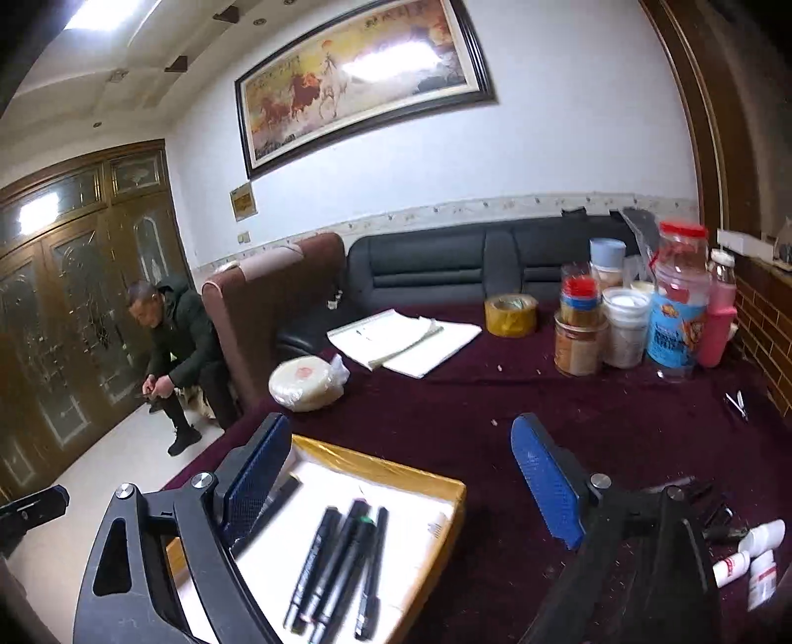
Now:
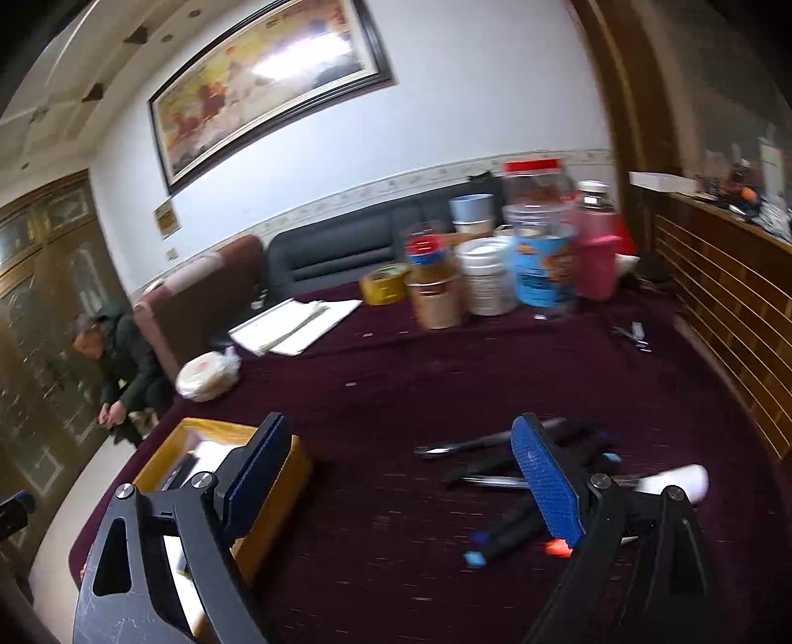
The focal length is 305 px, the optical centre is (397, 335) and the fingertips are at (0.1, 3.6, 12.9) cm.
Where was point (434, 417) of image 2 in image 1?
[589, 469]
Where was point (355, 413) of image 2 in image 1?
[506, 457]
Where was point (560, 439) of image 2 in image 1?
[691, 496]
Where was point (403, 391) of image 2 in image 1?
[553, 438]
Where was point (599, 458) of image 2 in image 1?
[720, 513]
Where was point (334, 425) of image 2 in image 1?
[480, 467]
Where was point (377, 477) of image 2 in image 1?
[544, 529]
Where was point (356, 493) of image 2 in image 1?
[522, 544]
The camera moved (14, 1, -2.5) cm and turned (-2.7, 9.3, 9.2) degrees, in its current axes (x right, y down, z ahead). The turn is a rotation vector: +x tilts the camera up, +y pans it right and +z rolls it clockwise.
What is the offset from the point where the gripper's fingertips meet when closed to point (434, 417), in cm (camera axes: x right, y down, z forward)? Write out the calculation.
In image 1: (589, 469)
Lens distortion: too large to triangulate
Estimated depth ≈ 31.8 cm
Right of the camera ≈ 3.9 cm
Down from the camera ≈ 8.9 cm
From the fingertips = (right, down, depth) − fingertips = (3.9, 8.9, 31.8) − (0.1, 3.6, 12.9) = (3.8, 5.3, 18.9) cm
Would the fingertips close on that exact spot? no
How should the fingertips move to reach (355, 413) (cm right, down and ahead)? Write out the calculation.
In image 1: (506, 457)
Lens distortion: too large to triangulate
Estimated depth ≈ 35.3 cm
Right of the camera ≈ -5.0 cm
Down from the camera ≈ 9.4 cm
From the fingertips = (right, down, depth) − fingertips = (-5.0, 9.4, 35.3) − (0.1, 3.6, 12.9) = (-5.1, 5.8, 22.4) cm
Would the fingertips close on that exact spot? no
